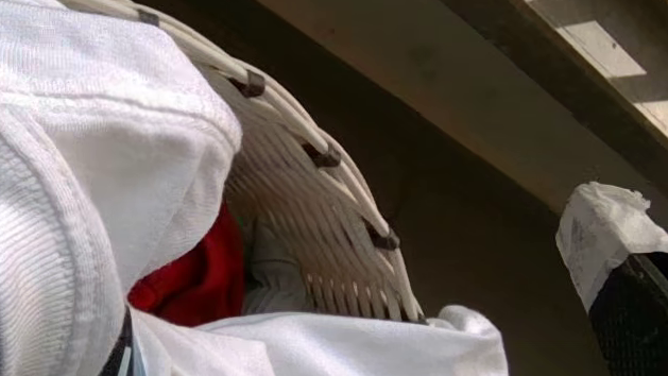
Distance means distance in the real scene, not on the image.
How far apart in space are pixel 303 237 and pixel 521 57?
9.11 inches

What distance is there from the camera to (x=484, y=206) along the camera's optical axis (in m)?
0.794

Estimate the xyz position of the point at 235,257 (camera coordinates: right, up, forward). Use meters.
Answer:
(-0.039, -0.027, 0.266)

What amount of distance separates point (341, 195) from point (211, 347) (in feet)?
0.242

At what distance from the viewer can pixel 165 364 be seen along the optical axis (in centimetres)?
18.0

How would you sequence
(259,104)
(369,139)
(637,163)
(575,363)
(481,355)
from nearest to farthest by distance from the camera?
(259,104), (481,355), (637,163), (369,139), (575,363)

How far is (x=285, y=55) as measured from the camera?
1.932 feet

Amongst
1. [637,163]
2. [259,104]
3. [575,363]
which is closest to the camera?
[259,104]

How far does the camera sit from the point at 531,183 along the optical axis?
27.54 inches

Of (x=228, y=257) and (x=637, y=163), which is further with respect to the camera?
(x=637, y=163)

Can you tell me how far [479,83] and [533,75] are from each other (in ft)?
0.263

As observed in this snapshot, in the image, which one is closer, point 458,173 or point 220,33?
point 220,33

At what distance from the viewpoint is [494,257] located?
812mm

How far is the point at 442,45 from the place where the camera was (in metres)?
0.502

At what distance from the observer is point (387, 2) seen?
0.466 metres

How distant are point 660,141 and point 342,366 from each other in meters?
0.353

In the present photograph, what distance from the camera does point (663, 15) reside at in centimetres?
47.3

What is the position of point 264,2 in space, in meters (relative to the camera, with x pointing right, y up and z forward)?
(-0.052, 0.136, 0.516)

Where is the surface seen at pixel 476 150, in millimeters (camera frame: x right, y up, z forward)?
(128, 34, 664)

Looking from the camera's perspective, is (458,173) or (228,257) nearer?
(228,257)

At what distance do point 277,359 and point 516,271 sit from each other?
660mm

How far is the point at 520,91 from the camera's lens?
1.752 ft

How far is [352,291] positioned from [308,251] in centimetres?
2.4
